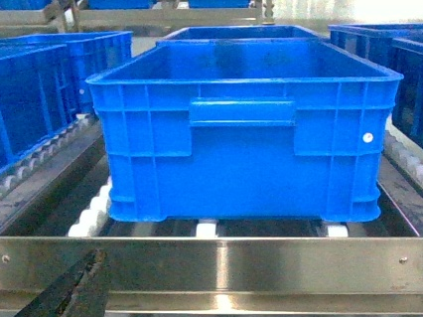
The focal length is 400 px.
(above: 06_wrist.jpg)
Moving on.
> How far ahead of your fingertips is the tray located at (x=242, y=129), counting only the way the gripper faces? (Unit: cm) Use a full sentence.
The approach-axis offset between the TCP and the tray located at (x=242, y=129) is 29.8 cm.
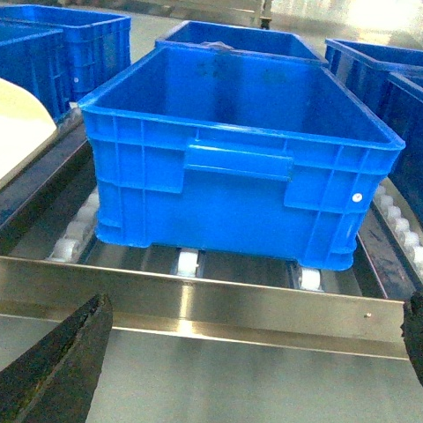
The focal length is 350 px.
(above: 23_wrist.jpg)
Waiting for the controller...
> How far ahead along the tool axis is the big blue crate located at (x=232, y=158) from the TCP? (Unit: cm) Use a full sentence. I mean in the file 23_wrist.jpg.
Measured along the approach axis, the fingertips are short of the big blue crate located at (x=232, y=158) by 23.9 cm.
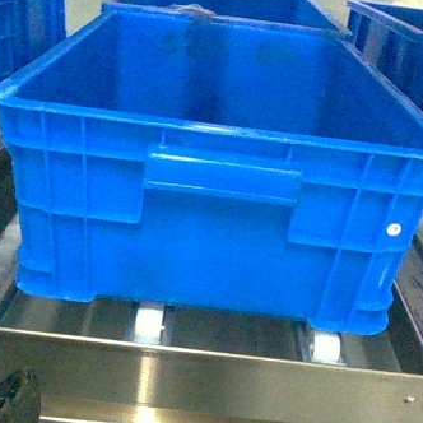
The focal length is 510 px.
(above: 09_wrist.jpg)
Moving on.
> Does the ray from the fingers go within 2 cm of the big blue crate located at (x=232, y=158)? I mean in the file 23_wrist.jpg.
No
